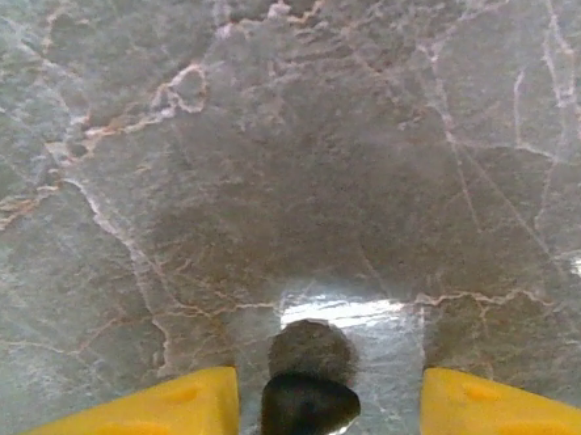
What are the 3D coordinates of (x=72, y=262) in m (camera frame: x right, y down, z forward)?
(-0.035, 0.007, 0.087)

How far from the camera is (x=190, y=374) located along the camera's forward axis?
0.089 metres

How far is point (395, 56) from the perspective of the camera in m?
0.066

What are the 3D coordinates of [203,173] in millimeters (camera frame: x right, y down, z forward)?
(-13, -7, 77)

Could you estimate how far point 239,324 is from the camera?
0.291 ft

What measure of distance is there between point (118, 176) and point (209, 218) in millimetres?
15

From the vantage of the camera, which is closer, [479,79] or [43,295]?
[479,79]

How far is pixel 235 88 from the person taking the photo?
0.071 m

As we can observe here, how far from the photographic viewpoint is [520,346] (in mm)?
85

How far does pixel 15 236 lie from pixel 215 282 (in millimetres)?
33

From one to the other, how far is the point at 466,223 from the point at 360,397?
39 millimetres

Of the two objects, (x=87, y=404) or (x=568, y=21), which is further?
(x=87, y=404)

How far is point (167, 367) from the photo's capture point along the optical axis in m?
0.095

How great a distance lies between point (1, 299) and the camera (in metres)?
0.092

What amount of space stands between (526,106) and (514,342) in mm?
41

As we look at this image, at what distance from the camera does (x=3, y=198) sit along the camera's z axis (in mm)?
83

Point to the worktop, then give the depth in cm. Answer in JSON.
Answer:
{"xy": [339, 84], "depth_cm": 6.9}

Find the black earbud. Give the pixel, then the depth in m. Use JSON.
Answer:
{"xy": [300, 416], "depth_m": 0.087}
